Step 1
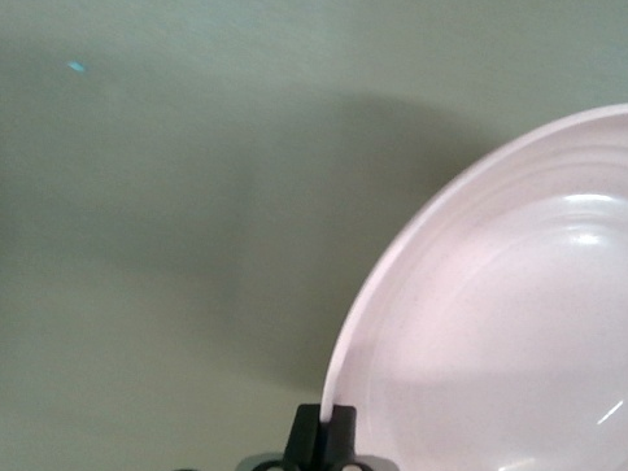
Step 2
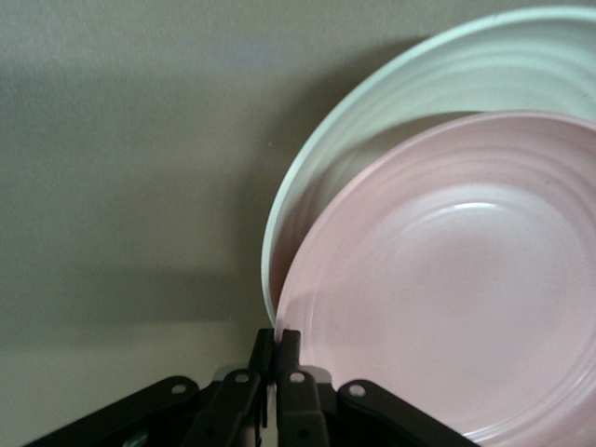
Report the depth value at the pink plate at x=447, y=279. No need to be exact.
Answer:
7 inches
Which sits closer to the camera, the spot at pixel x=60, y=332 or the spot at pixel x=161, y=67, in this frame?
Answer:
the spot at pixel x=161, y=67
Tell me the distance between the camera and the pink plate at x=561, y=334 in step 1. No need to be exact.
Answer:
7 inches
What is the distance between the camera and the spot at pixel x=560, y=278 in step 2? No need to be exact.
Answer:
7 inches
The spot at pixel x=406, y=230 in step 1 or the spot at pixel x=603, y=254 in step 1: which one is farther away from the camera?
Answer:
the spot at pixel x=603, y=254 in step 1
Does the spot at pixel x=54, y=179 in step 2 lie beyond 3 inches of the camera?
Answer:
yes
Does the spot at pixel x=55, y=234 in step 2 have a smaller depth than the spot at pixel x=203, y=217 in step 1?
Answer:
yes
